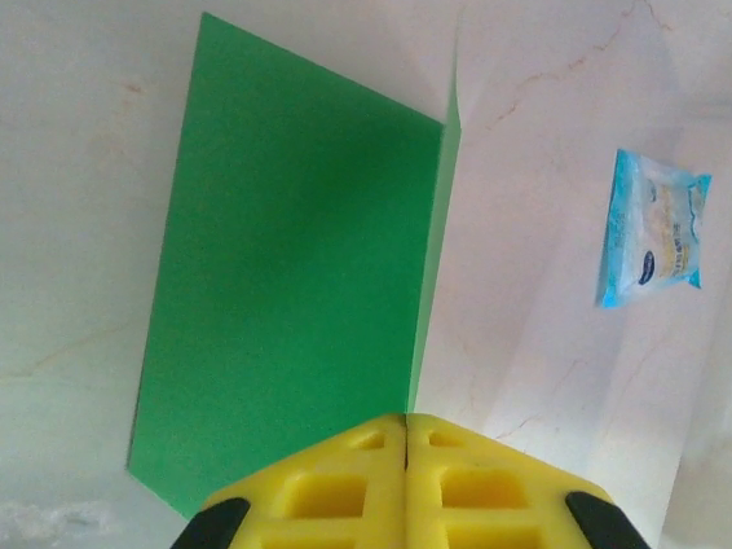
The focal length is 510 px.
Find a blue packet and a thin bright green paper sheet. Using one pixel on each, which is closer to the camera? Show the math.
Blue packet: pixel (655, 212), depth ≈ 33.1 cm
Thin bright green paper sheet: pixel (311, 193), depth ≈ 12.8 cm
Depths: 12.8 < 33.1
Closer to the camera: thin bright green paper sheet
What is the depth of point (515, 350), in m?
0.238
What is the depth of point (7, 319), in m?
0.091
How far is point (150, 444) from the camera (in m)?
0.113
